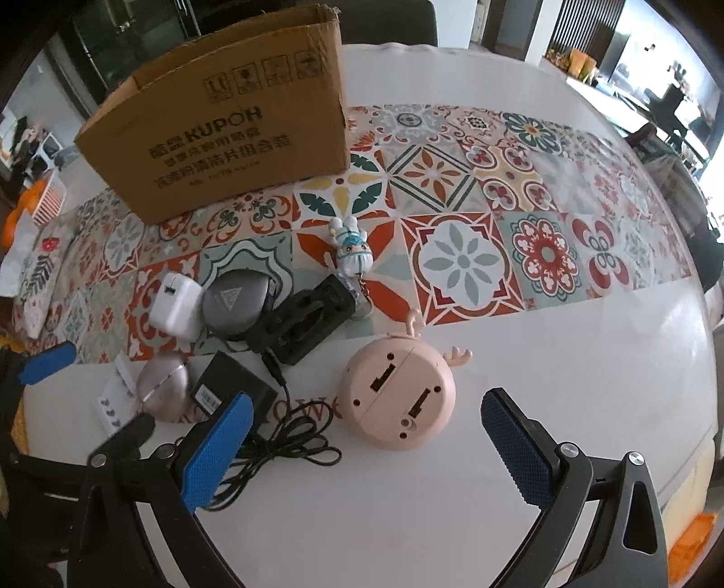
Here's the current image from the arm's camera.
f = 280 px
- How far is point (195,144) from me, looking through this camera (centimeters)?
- I'd say 16.6 cm.
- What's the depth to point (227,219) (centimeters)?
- That's 23.7 cm.
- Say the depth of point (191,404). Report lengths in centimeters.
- 18.0 cm, roughly.
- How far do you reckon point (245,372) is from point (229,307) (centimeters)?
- Estimated: 4.8 cm.
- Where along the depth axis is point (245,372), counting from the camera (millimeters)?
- 170 mm.
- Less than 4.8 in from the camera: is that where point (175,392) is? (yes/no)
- no
